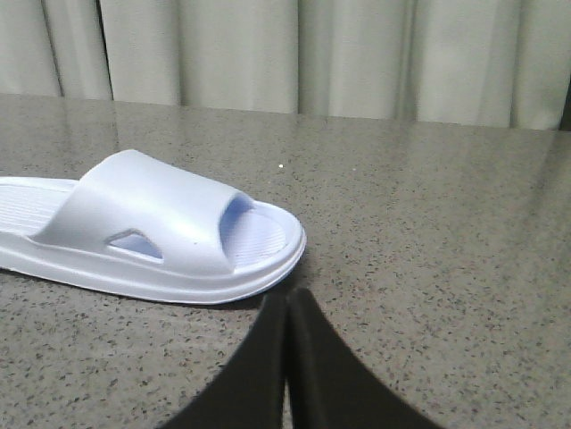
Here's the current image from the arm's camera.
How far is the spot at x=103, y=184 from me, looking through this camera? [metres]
Roughly 0.238 m from the viewpoint.
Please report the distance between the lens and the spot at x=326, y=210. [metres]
0.349 m, roughly.
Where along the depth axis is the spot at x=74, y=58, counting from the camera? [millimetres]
It's roughly 620 mm from the lens.
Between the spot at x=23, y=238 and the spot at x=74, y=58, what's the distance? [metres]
~0.465 m
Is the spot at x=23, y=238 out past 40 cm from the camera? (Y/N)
N
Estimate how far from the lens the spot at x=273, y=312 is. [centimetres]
I'd estimate 10.0 cm.
